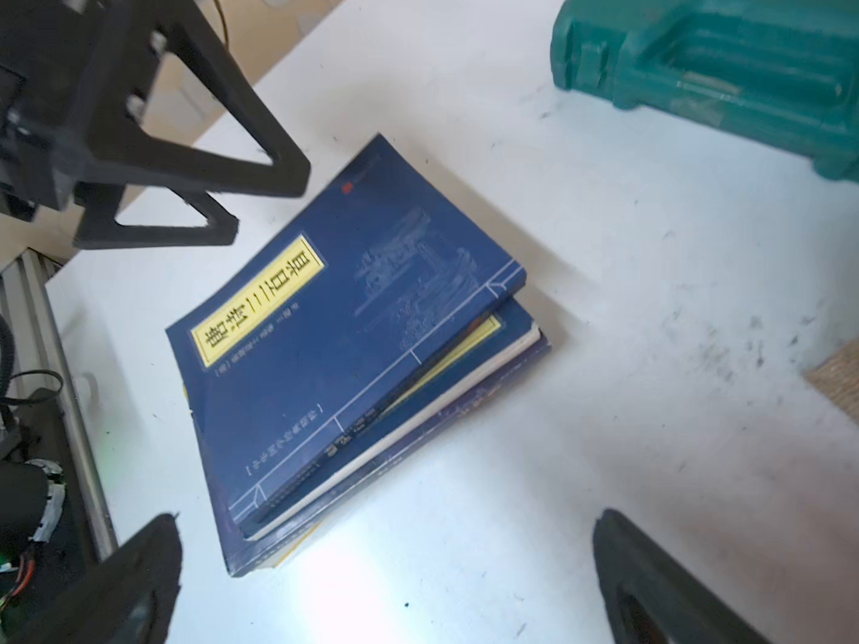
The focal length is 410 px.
If the green plastic tool case near x=791, y=47 were pushed sideways toward the image's nearest edge, would it go left or right?
A) right
B) left
=> A
If the camera had to dodge the green plastic tool case near x=791, y=47, which way should it dodge, left or right?
A) right
B) left
=> B
